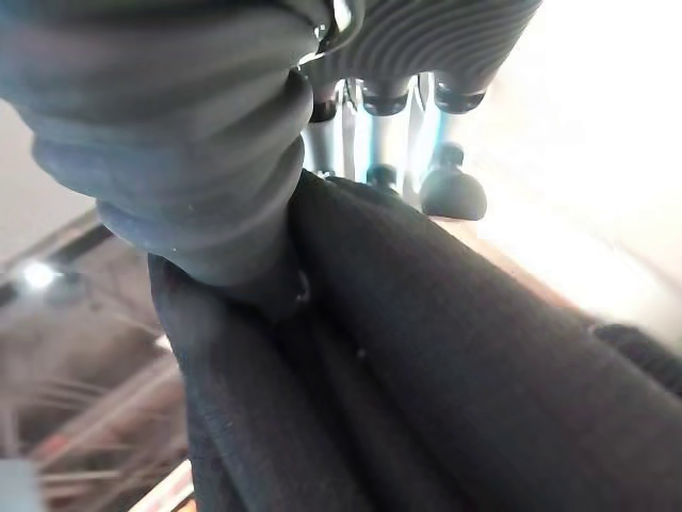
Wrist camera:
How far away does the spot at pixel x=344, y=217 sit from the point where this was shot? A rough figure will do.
7 centimetres
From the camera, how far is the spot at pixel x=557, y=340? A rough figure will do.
6 centimetres
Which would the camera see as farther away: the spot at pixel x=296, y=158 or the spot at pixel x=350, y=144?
the spot at pixel x=350, y=144
